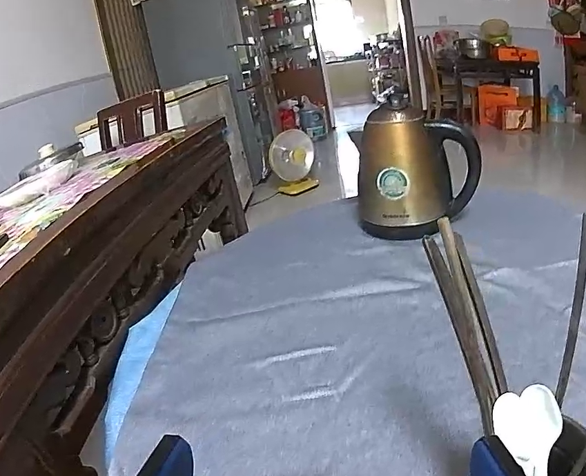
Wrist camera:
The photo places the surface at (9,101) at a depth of 1.49 m.
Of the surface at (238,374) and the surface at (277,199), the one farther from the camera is the surface at (277,199).
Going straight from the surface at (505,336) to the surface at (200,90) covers 2.01 m.
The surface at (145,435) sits 0.39 m from the camera.
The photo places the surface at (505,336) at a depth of 0.43 m.
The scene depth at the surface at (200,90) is 2.08 m.
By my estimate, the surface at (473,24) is 4.03 m from the camera.
